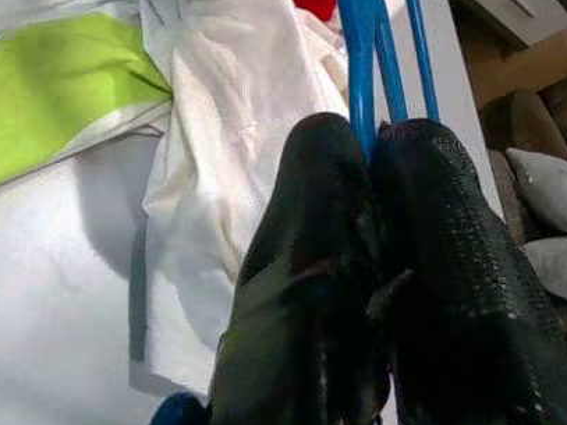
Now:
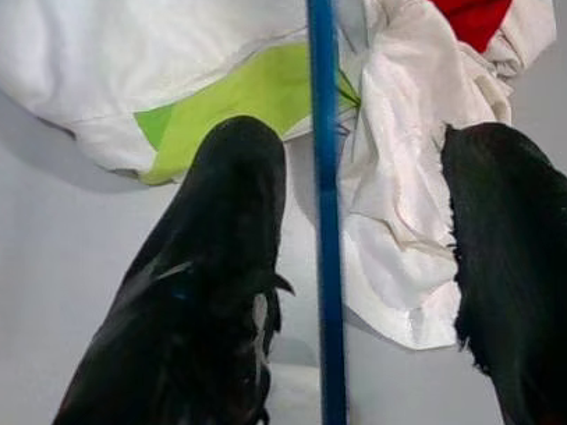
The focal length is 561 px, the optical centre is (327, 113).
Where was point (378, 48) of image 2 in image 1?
[193, 22]
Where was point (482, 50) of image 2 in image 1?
[326, 19]
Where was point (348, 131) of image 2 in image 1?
[161, 133]
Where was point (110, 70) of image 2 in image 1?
out of view
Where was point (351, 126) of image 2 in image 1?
[164, 126]
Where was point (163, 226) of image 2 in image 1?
on the gripper
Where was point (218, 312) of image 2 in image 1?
on the gripper
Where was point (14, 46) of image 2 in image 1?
out of view
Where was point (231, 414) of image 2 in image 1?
on the gripper
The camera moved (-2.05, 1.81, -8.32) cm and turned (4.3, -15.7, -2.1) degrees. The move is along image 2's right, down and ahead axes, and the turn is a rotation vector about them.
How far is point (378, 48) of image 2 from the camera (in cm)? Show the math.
Same point in image 1: (193, 22)
Lens distortion: small
With the camera's turn undone = (193, 22) rotated by (-4.3, 15.7, 2.1) degrees = (352, 65)
Disparity in x = 352 - 378 = -26 px
Pixels from centre = 352 - 327 = 25 px
Depth = (focal length * move right - pixels from centre * move ahead) / disparity = (561 * (-2.05) - 25 * (-8.32)) / (-26) = (-1150.05 - (-208)) / (-26) = -942.05 / (-26) = 36.2 cm
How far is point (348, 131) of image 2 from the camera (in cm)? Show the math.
Same point in image 1: (161, 133)
Lens distortion: small
With the camera's turn undone = (161, 133) rotated by (-4.3, 15.7, 2.1) degrees = (318, 171)
Disparity in y = 171 - 131 = 40 px
Pixels from centre = 171 - 113 = 58 px
Depth = (focal length * move down - pixels from centre * move ahead) / disparity = (561 * 1.81 - 58 * (-8.32)) / 40 = (1015.41 - (-482.56)) / 40 = 1497.97 / 40 = 37.4 cm
